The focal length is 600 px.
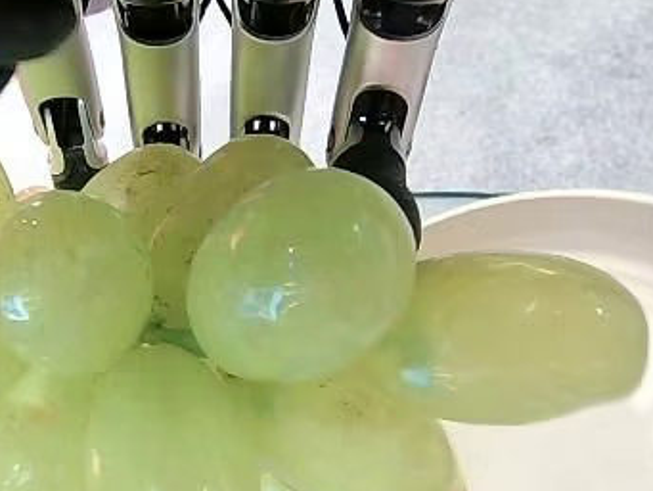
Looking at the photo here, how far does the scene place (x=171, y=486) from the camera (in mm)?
79

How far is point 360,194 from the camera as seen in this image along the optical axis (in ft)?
0.255

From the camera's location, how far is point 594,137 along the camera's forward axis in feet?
2.430

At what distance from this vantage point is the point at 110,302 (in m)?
0.079

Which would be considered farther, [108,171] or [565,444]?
[565,444]

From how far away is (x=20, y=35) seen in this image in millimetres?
51

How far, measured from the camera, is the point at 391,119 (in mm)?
138

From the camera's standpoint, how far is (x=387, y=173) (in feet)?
0.422

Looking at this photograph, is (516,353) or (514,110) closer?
(516,353)

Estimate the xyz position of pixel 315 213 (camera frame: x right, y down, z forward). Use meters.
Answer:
(-0.002, -0.004, 0.074)

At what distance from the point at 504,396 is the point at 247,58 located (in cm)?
10.2

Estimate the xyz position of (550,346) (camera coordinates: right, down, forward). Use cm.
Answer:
(2.7, 1.3, 8.1)

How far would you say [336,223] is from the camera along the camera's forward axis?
74 mm

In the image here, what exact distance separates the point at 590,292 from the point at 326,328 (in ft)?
0.112

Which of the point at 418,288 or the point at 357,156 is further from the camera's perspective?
the point at 357,156

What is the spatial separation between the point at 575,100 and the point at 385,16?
0.718m

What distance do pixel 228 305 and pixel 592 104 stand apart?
76.6 centimetres
